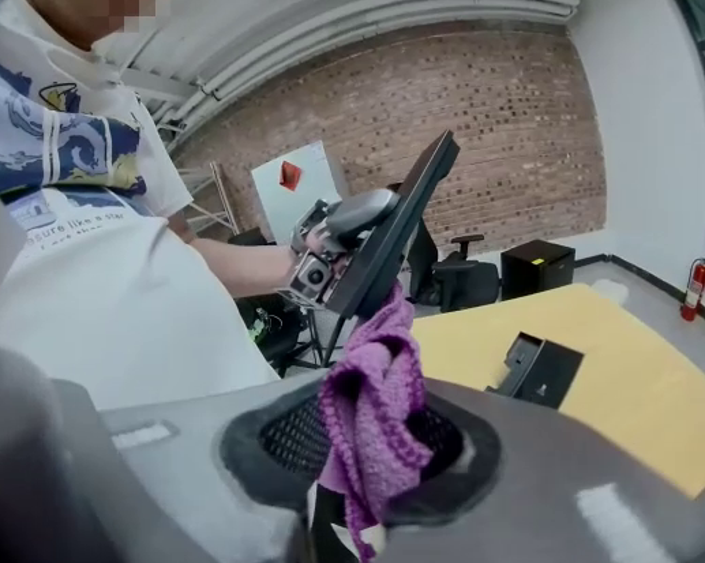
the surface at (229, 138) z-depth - 1.67 m
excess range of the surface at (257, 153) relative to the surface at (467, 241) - 0.38 m
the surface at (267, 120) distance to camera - 1.53 m
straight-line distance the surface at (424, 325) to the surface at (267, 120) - 2.11 m
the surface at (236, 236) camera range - 1.41 m
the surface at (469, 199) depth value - 1.49 m
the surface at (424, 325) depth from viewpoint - 0.55 m
